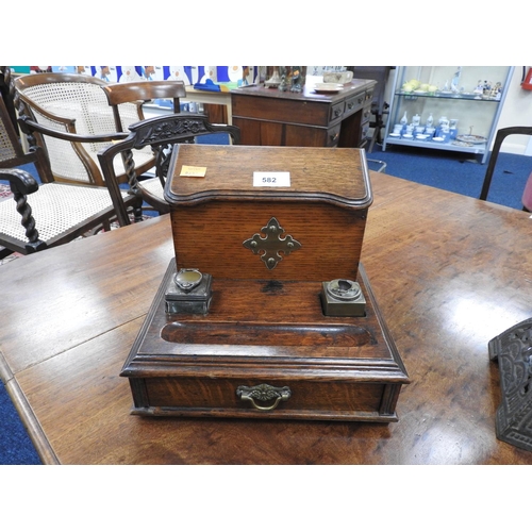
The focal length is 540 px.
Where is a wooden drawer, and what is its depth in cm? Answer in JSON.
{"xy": [269, 399], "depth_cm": 64.7}
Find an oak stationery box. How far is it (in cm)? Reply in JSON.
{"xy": [267, 292], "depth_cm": 71.7}
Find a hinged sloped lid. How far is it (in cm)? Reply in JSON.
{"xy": [269, 161], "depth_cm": 70.8}
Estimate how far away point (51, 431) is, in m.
0.64
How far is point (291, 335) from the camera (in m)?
0.66
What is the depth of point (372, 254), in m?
0.94
